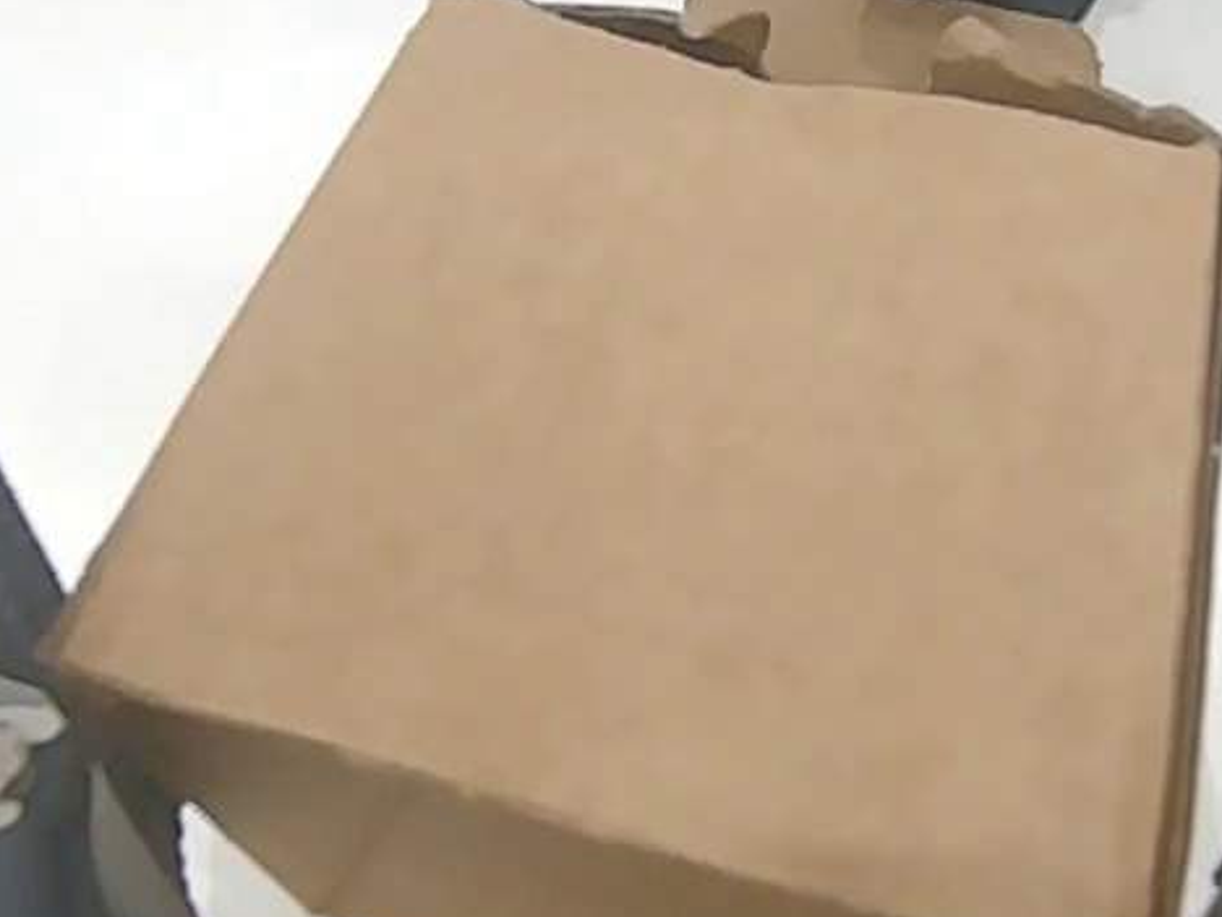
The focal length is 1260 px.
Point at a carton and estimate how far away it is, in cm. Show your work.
Location: (721, 495)
Edges: (222, 339), (1204, 627)
Apparent span = sqrt((1204 - 222)**2 + (627 - 339)**2) = 1023 px
Physical span ~ 8.3 cm
Depth = focal length * physical span / apparent span = 1260 * 8.3 / 1023 = 10.2 cm
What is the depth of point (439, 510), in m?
0.097
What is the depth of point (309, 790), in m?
0.097
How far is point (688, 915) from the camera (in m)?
0.095
